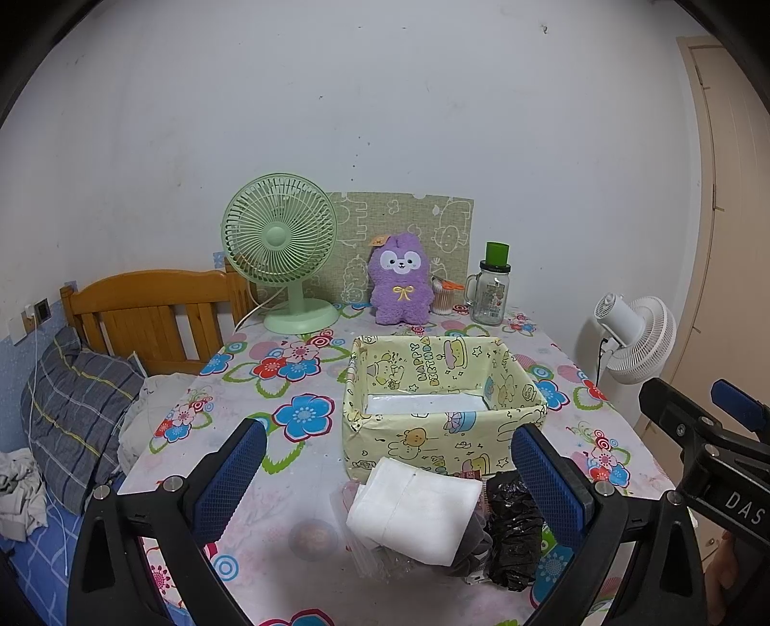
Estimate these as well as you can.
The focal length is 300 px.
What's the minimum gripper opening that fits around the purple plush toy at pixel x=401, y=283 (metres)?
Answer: I'd say 0.133m.
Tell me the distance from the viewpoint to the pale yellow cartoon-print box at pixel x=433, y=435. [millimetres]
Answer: Its depth is about 246mm.
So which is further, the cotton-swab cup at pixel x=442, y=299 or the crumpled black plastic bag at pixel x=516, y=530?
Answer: The cotton-swab cup is further.
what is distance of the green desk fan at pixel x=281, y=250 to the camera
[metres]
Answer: I'd say 0.480m.
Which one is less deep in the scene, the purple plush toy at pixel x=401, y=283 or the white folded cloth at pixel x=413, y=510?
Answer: The white folded cloth is closer to the camera.
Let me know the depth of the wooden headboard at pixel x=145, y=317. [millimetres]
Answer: It's roughly 704mm from the lens.
